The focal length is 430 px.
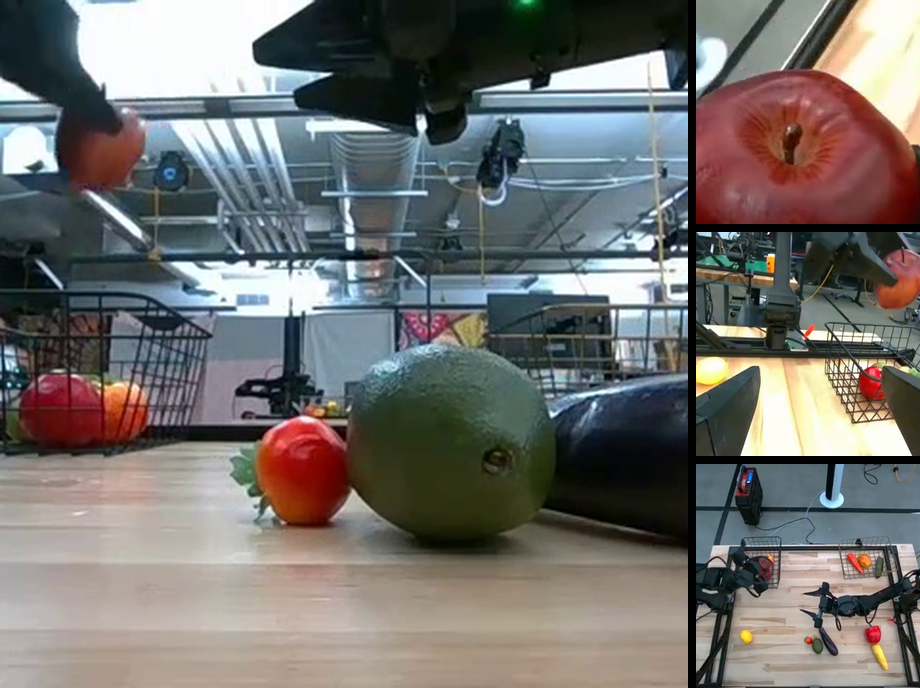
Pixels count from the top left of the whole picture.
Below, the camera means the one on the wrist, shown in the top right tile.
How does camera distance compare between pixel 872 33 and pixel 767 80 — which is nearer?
pixel 767 80

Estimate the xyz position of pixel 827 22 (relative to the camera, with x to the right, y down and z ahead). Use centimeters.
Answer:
(2.1, -10.6, 51.0)

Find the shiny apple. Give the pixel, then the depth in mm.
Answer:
[788,195], 85 mm

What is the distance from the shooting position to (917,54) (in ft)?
1.485

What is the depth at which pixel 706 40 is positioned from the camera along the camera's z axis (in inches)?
79.64

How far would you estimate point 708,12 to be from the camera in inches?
86.29

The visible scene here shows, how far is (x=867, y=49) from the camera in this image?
1.583 ft

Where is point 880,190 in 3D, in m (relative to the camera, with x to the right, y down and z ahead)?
(0.014, 0.016, 0.091)

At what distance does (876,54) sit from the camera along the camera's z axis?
47.4 centimetres

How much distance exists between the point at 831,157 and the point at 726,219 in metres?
0.025

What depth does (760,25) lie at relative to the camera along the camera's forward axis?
192.0cm

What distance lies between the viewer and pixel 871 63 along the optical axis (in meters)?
0.471

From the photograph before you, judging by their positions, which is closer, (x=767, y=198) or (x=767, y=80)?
(x=767, y=198)

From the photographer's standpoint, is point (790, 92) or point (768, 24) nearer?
point (790, 92)

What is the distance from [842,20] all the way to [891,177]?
444mm

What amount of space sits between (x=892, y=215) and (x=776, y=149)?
1.07 inches

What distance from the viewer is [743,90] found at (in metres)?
0.105
